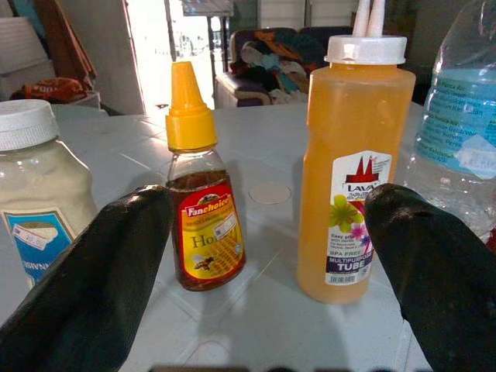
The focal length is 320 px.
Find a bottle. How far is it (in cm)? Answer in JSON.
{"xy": [209, 247], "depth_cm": 23.0}
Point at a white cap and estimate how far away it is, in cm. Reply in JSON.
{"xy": [28, 124], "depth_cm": 17.9}
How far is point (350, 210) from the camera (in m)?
0.188
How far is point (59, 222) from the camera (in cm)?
20.1
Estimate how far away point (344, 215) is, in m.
0.190
